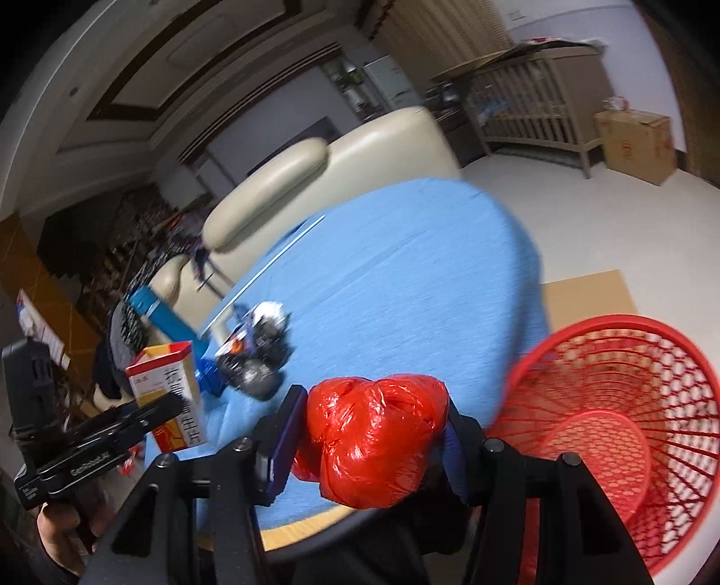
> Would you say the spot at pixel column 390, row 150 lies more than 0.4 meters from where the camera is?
yep
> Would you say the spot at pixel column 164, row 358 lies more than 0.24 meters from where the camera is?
nope
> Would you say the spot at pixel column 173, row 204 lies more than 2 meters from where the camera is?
yep
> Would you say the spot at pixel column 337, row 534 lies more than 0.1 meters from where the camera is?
yep
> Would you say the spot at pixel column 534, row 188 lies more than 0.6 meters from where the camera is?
yep
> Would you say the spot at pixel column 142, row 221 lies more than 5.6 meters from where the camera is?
nope
